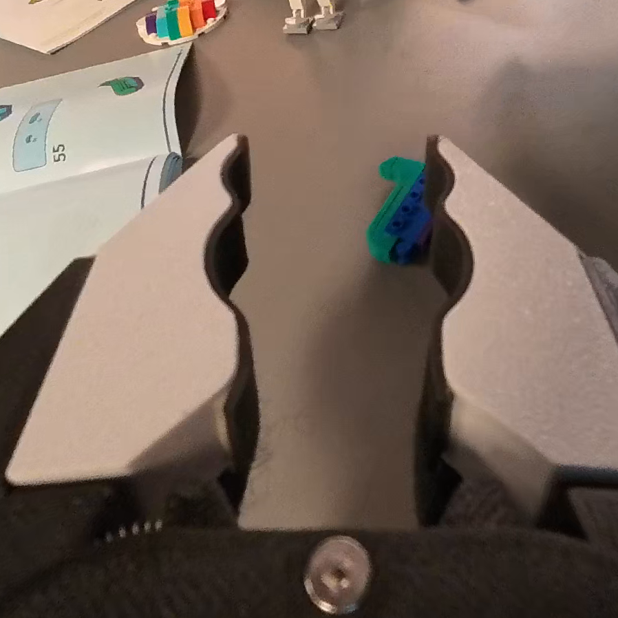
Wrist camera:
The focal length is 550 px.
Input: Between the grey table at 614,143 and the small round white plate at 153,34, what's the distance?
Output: about 29 centimeters
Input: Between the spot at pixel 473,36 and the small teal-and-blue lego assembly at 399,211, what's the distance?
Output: about 15 centimeters
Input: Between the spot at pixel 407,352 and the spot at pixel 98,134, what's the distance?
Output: about 20 centimeters
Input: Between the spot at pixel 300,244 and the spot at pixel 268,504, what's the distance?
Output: about 10 centimeters
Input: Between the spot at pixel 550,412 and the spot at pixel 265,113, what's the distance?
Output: about 25 centimeters
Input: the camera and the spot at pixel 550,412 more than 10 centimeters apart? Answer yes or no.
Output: no
